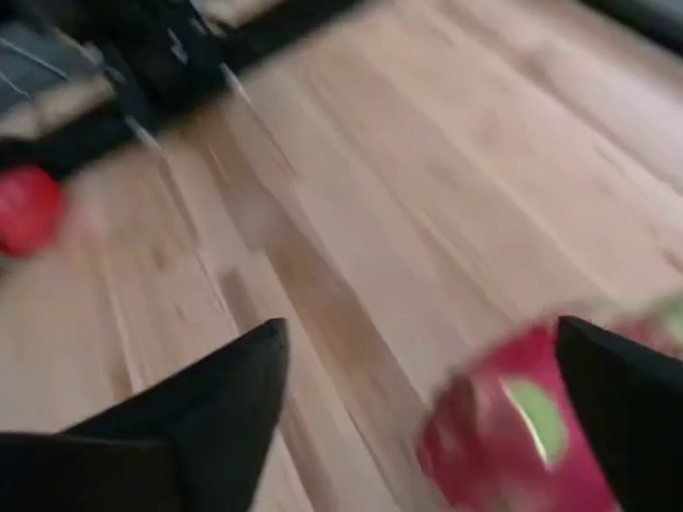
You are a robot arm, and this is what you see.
Where does the red pepper sit laterally compared with the fingertips?
=> For the red pepper: 337 mm to the left.
How far does the hand need to go straight ahead to be even with the red pepper?
=> The red pepper is 285 mm ahead.
